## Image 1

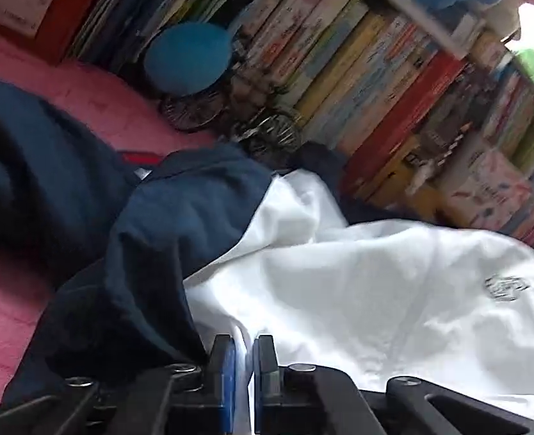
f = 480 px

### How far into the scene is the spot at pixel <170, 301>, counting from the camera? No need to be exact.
15 cm

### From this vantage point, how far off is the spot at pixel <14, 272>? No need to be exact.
19 cm

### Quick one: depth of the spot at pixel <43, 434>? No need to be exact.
7 cm

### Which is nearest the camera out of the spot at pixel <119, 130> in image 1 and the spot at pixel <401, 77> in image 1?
the spot at pixel <119, 130> in image 1

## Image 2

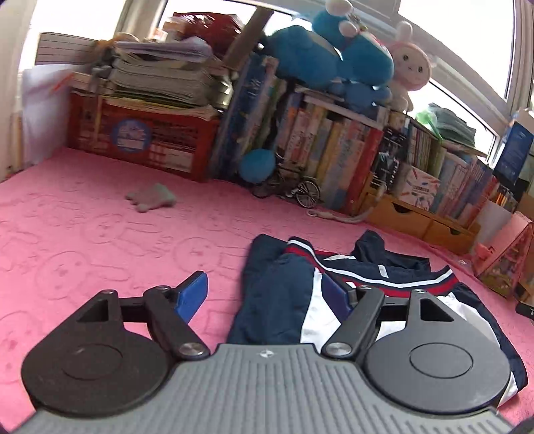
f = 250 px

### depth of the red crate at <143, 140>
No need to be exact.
47 cm

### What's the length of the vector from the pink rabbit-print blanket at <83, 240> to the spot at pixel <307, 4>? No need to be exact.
76 cm

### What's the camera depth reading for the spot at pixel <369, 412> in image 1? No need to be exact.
8 cm

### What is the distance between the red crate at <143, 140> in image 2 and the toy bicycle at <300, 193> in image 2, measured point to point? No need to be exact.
37 cm

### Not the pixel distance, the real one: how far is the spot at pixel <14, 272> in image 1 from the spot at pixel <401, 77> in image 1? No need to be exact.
46 cm

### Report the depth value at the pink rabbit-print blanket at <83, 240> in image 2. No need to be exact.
24 cm

